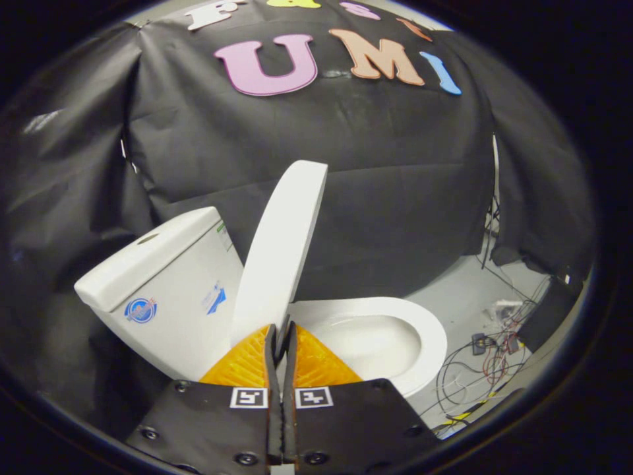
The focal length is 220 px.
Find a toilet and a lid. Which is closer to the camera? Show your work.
Toilet: at (172, 292), depth ≈ 24.8 cm
Lid: at (289, 216), depth ≈ 13.0 cm
Depths: 13.0 < 24.8
Answer: lid
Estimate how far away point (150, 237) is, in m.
0.293
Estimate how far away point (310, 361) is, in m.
0.092
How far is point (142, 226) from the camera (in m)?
0.442
